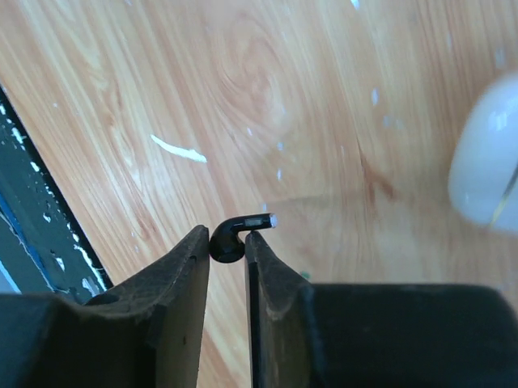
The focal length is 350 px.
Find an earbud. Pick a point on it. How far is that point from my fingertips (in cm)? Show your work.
Where the fingertips would meet: at (226, 234), depth: about 14.9 cm
Earbud: at (225, 246), depth: about 14.9 cm
Ahead = object depth - fingertip depth = 14.9 - 14.9 = 0.0 cm
Right of the fingertips: about 0.0 cm
Down from the fingertips: about 0.5 cm
Straight-line distance = sqrt(ahead^2 + right^2 + down^2) = sqrt(0.0^2 + 0.0^2 + 0.5^2) = 0.5 cm
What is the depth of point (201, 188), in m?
0.189
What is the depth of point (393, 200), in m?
0.149
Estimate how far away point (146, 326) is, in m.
0.060
